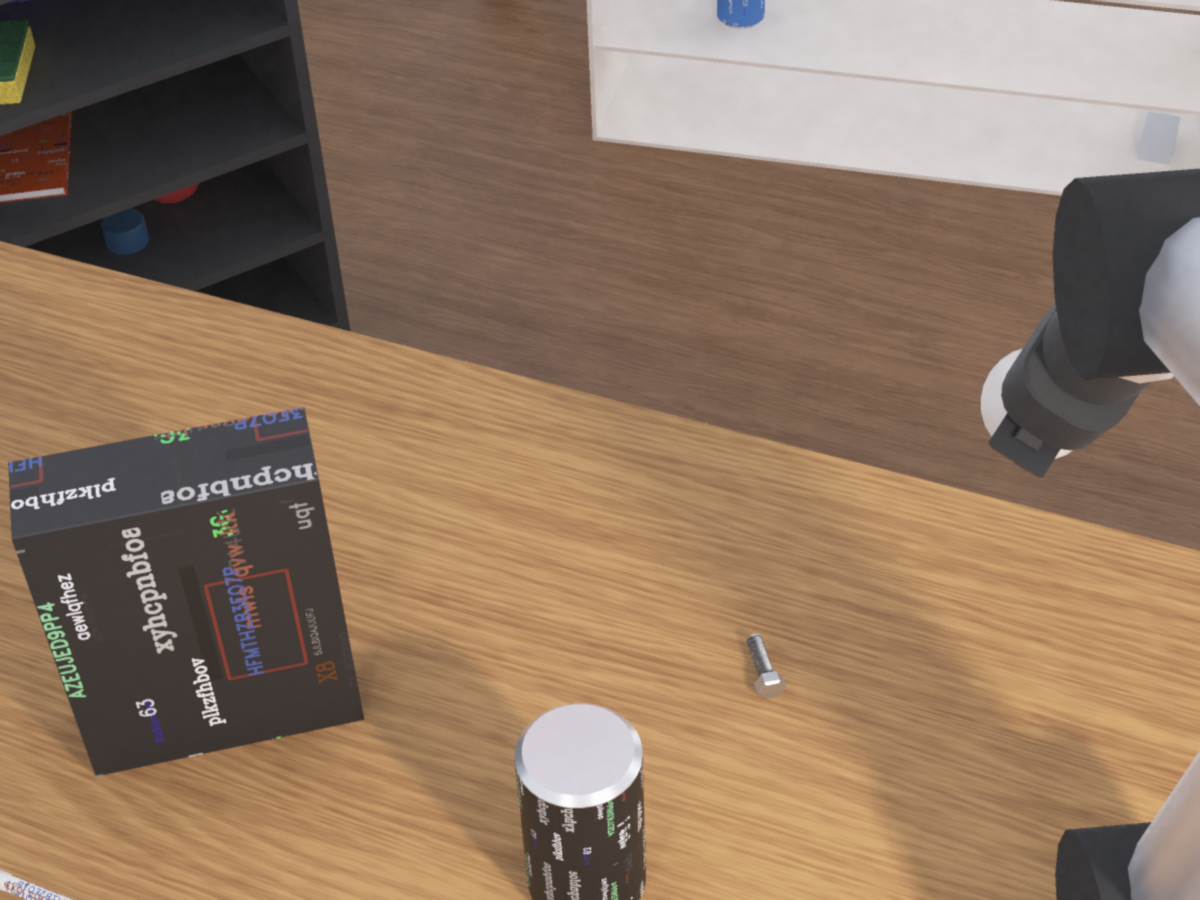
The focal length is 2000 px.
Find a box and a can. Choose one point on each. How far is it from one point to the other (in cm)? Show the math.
Box: at (187, 589), depth ≈ 108.7 cm
Can: at (582, 804), depth ≈ 100.8 cm
Offset in the image plane ≈ 23.8 cm
Depth offset = 108.7 - 100.8 = 7.9 cm
Distance = √(offset in the image plane² + depth offset²) = √(23.8² + 7.9²) = 25.1 cm
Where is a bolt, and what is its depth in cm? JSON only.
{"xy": [764, 669], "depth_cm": 120.2}
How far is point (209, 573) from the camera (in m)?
1.082
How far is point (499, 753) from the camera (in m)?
1.179
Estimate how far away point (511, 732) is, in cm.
119.0
